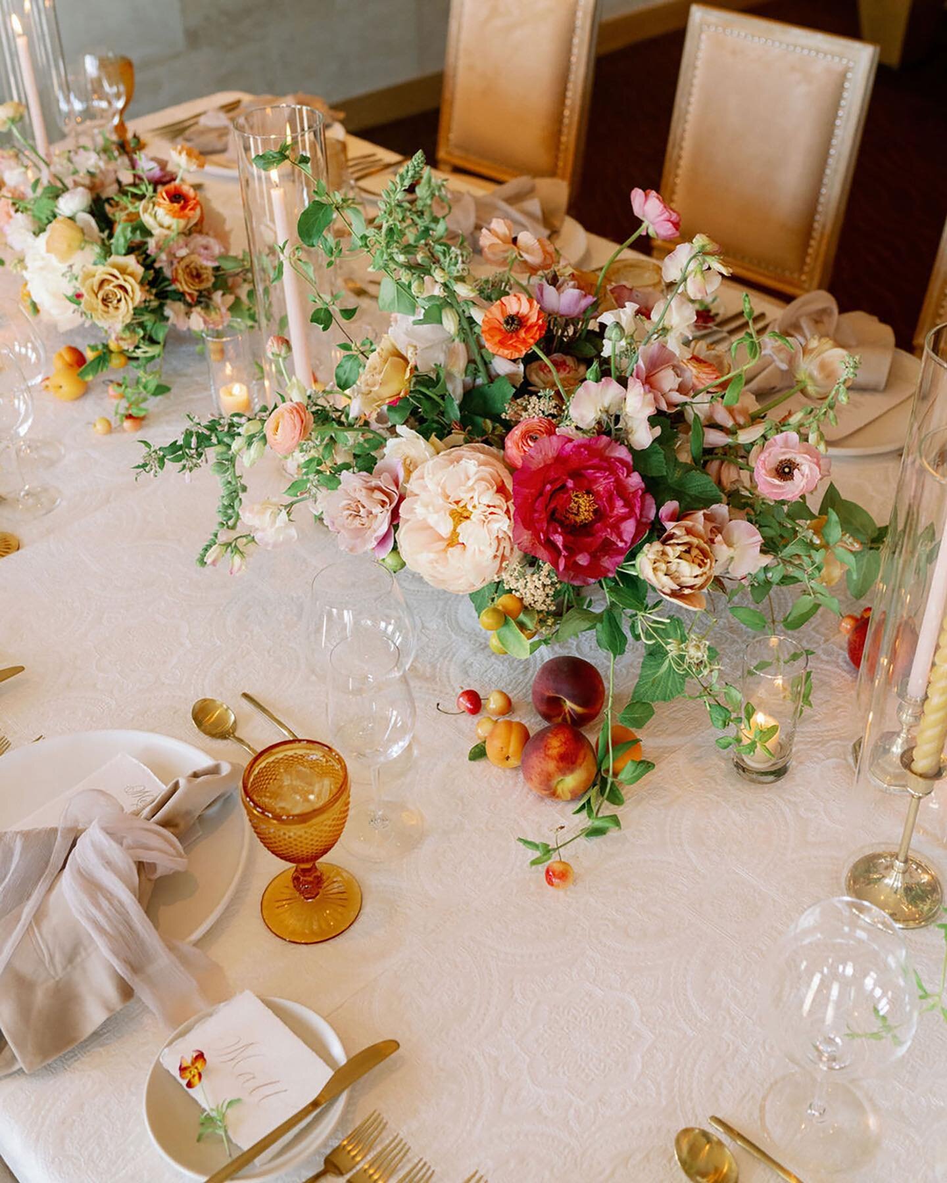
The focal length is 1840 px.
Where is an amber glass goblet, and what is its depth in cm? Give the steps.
Position in the image: (302, 836)
Endpoints: (290, 739), (314, 943)
Apparent size = sqrt((314 - 290)^2 + (943 - 739)^2) = 205 px
Physical size ≈ 14.8 cm
Distance = focal length * physical size / apparent size = 1840 * 14.8 / 205 = 132.8 cm
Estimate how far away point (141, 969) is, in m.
1.269
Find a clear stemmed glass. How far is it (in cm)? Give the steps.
Position in the image: (834, 1030)
Endpoints: (816, 1170), (851, 900)
Apparent size = sqrt((851 - 816)^2 + (1170 - 900)^2) = 272 px
Physical size ≈ 17.3 cm
Distance = focal length * physical size / apparent size = 1840 * 17.3 / 272 = 117.0 cm
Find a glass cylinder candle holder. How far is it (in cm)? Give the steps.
Position in the image: (281, 233)
Endpoints: (276, 106), (307, 387)
Apparent size = sqrt((307 - 276)^2 + (387 - 106)^2) = 283 px
Physical size ≈ 26.0 cm
Distance = focal length * physical size / apparent size = 1840 * 26.0 / 283 = 169.0 cm
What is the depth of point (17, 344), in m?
1.720
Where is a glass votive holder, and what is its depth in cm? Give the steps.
Position in the image: (769, 708)
Endpoints: (759, 783), (779, 637)
Apparent size = sqrt((779 - 759)^2 + (783 - 637)^2) = 147 px
Physical size ≈ 11.6 cm
Distance = focal length * physical size / apparent size = 1840 * 11.6 / 147 = 145.2 cm
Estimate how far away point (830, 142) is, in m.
2.237
